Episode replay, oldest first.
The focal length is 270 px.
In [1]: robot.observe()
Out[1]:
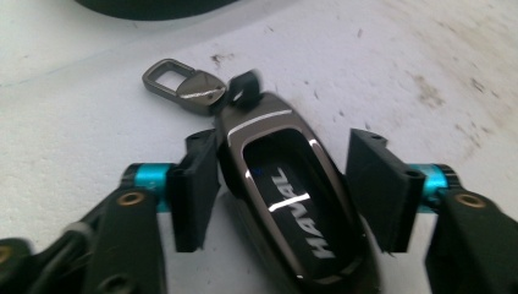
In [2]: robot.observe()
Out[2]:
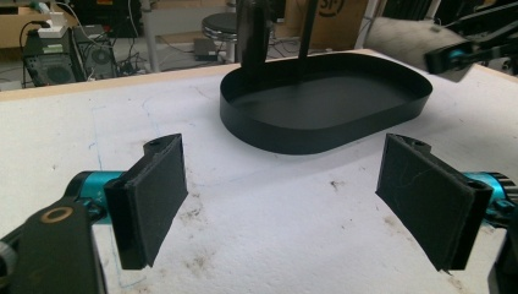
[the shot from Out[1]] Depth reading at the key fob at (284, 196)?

It's 8.8 centimeters away.

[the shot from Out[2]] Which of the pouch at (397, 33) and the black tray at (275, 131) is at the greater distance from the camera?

The pouch is farther.

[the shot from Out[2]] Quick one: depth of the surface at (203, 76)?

I'd say 38.1 centimeters.

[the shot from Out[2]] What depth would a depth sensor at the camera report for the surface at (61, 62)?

Its depth is about 113.4 centimeters.

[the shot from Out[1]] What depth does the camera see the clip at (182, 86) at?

Somewhere near 13.2 centimeters.

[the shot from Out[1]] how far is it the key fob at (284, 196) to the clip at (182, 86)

I get 7.9 centimeters.

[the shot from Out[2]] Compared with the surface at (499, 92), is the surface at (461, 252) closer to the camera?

Yes.

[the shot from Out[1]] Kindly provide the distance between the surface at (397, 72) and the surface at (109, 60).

I'd say 16.2 centimeters.

